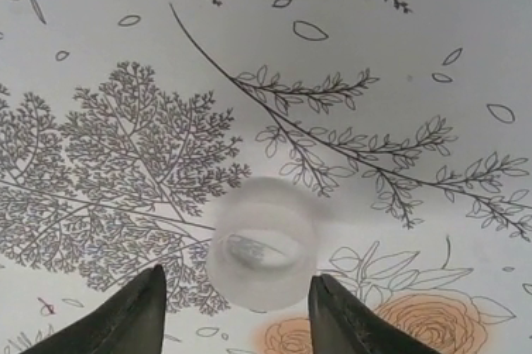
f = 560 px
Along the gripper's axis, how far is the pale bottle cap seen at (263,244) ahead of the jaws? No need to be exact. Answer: Approximately 0.02 meters.
